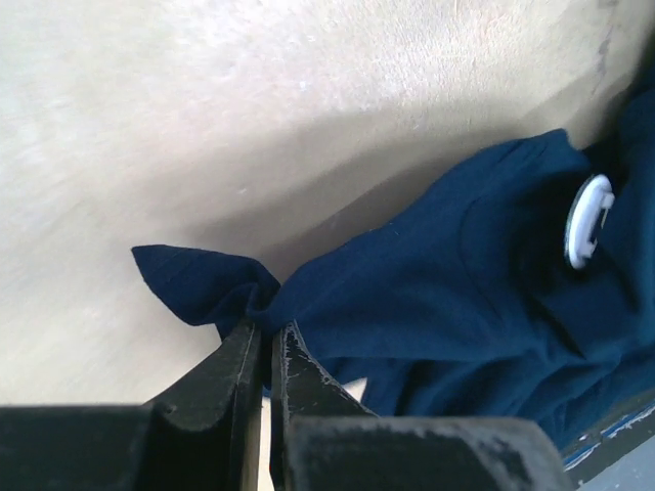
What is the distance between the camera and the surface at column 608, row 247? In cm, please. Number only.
20.1
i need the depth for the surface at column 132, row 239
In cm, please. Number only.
16.5
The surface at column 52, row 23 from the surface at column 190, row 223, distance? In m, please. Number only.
0.080
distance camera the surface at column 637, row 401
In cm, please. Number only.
38.1
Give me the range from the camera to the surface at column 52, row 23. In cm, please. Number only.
12.8
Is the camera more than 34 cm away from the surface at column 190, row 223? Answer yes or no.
No.
